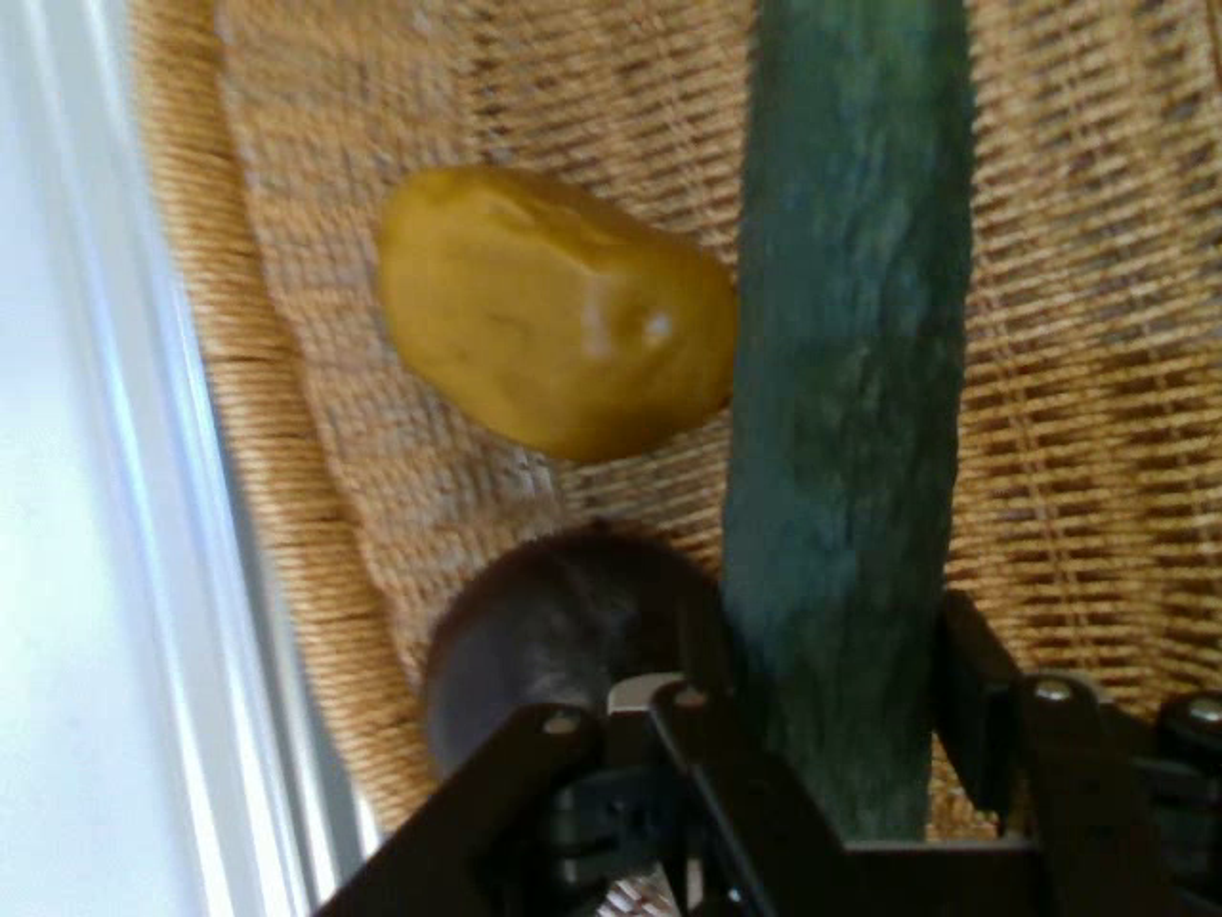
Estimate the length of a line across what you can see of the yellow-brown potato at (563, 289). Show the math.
True span ~ 6.0 cm
Opposite edges: (497, 432), (604, 202)
Apparent span = sqrt((604 - 497)**2 + (432 - 202)**2) = 254 px
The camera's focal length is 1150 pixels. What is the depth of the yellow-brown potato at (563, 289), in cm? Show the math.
Distance from the camera = focal length * true span / apparent span = 1150 * 6.0 / 254 = 27.2 cm
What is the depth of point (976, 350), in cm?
26.2
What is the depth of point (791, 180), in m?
0.15
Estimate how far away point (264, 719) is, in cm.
40.8
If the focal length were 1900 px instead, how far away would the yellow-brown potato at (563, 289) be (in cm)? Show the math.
Distance from the camera = focal length * true span / apparent span = 1900 * 6.0 / 254 = 44.9 cm
